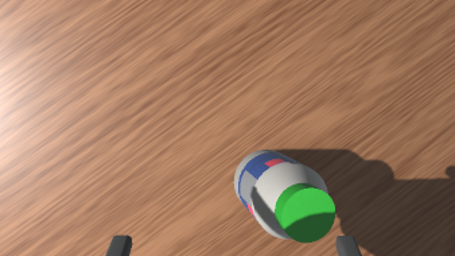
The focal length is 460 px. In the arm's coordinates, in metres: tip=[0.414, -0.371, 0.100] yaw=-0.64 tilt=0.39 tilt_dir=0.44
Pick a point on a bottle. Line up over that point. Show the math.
Bottle: pixel (284, 196)
Going straight down, the gripper lands at: (193, 170)
Error right in the picture ≈ 0.039 m
Error up in the picture ≈ 0.001 m
Picture right, in the arm's axes = (cos(yaw), sin(yaw)) = (cos(-0.64), sin(-0.64)) = (0.802, -0.597)
Picture up, in the arm's axes = (-sin(yaw), cos(yaw)) = (0.597, 0.802)
Move = error right * picture right + error up * picture up = 0.039 * (0.802, -0.597) + 0.001 * (0.597, 0.802) = (0.032, -0.022) m
Target = tip + move = (0.414, -0.371) + (0.032, -0.022) = (0.446, -0.393) m
Distance to move = sqrt(0.032^2 + (-0.022)^2) = 0.039 m
Lined up to begin with (within 0.02 m)? 0.039 >= 0.02, so no
